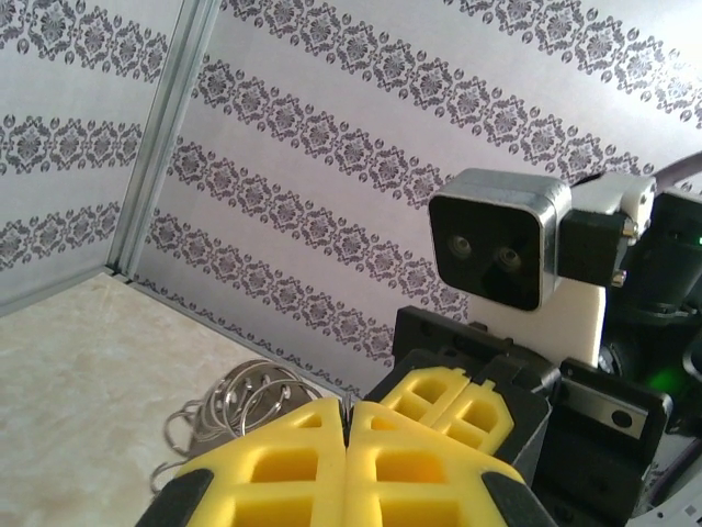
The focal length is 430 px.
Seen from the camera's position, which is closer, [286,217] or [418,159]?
[418,159]

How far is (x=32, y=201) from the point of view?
536mm

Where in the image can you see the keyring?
[242,396]

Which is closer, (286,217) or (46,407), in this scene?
(46,407)

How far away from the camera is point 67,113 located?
522 millimetres

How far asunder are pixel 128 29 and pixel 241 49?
16.0 cm

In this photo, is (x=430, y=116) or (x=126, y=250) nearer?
(x=430, y=116)

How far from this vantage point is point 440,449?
0.071 m

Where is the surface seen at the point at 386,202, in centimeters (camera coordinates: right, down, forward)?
(6.7, -10.1, 67.7)

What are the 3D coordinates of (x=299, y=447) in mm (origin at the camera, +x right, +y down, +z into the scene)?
(-7, 30, 72)

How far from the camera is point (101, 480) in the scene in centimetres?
40.2

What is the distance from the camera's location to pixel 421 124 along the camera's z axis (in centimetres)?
63.6

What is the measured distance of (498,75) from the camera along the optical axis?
23.63 inches

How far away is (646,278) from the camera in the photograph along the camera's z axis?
191mm

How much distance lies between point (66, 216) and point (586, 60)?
751 millimetres

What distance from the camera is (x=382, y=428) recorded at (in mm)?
81

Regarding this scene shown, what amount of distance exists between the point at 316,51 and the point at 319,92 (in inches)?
2.29

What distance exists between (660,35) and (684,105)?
3.85 inches
